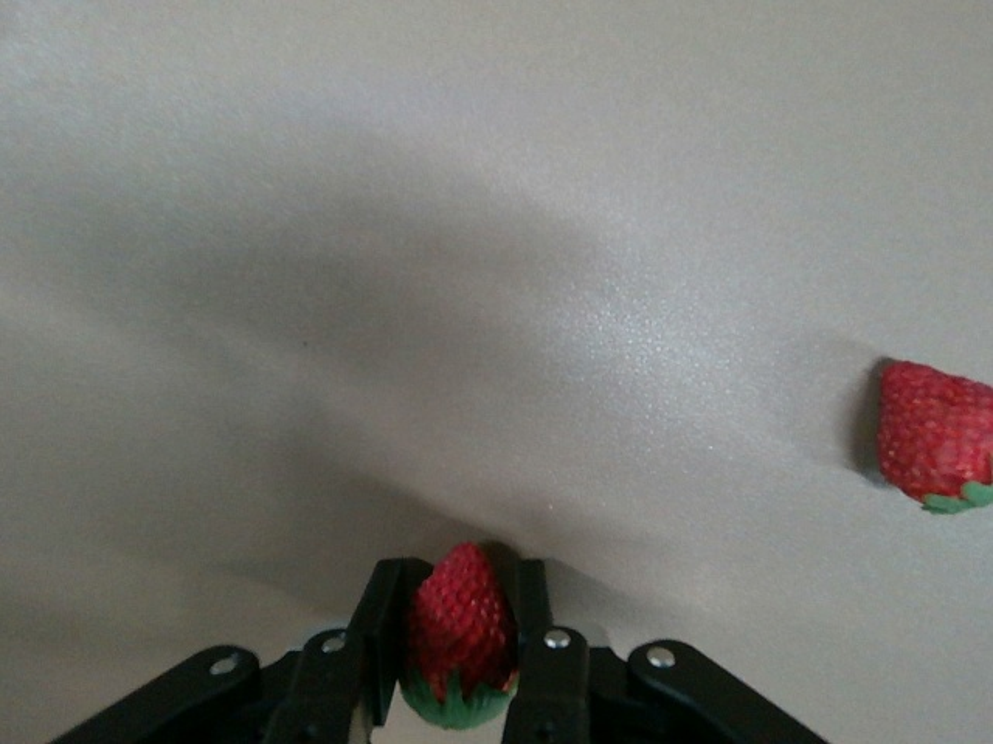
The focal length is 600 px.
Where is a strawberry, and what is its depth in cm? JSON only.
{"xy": [936, 414], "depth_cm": 13.3}
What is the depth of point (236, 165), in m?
0.140
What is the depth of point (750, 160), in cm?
14.3
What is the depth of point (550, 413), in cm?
15.0
